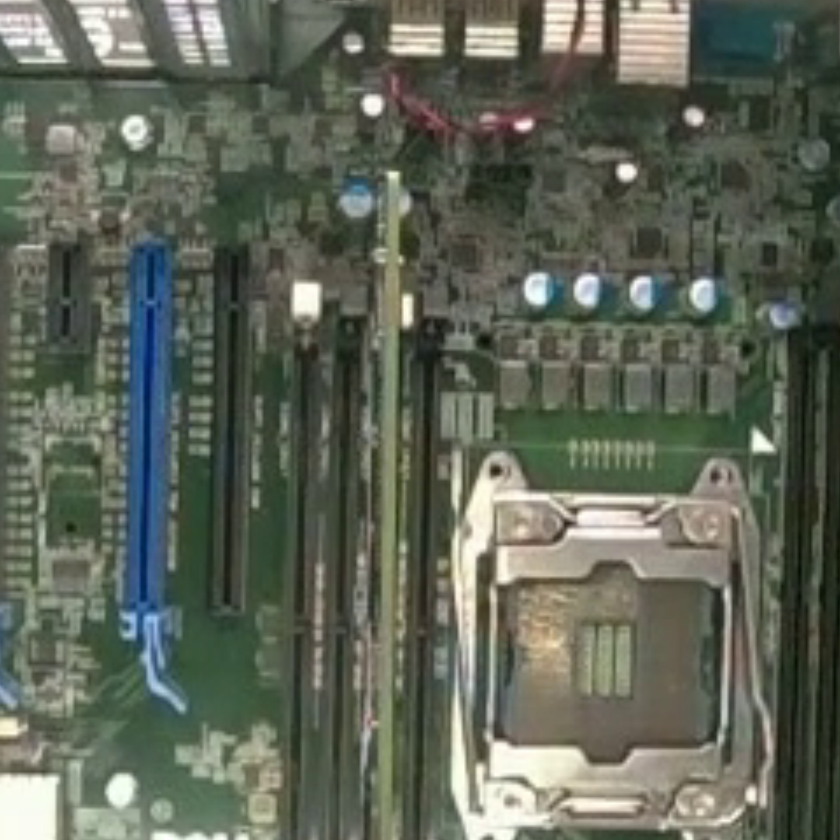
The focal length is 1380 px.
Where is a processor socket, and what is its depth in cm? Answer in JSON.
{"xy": [600, 708], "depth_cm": 34.5}
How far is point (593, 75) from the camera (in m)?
0.34
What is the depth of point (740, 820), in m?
0.35
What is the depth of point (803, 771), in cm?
34.6
